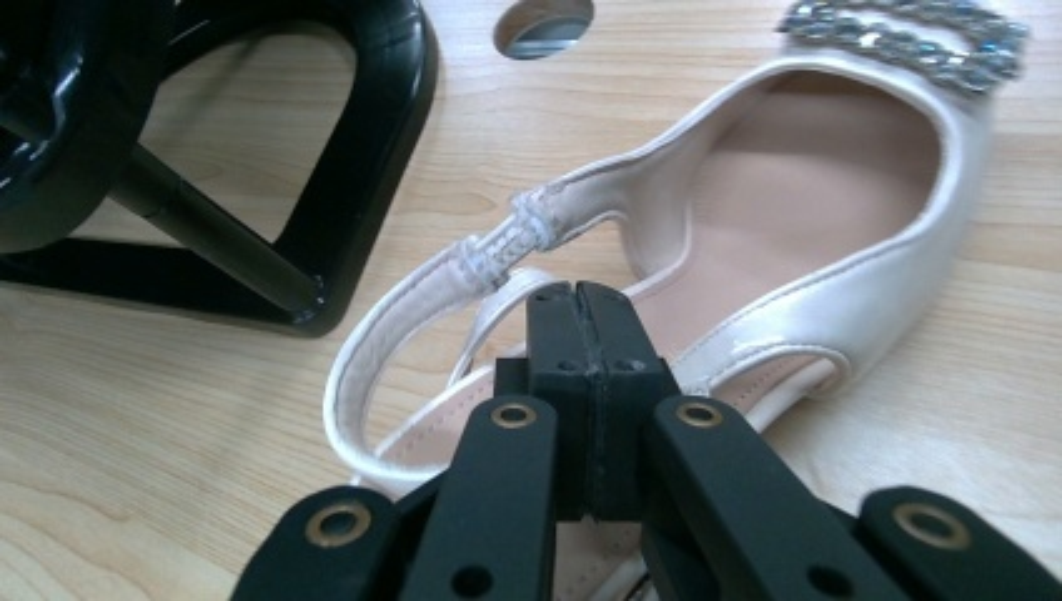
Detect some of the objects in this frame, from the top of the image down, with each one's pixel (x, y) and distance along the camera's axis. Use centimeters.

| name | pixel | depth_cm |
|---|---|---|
| white shoe | [790, 229] | 16.3 |
| black metal stand | [304, 281] | 19.8 |
| black metal stand | [594, 424] | 10.1 |

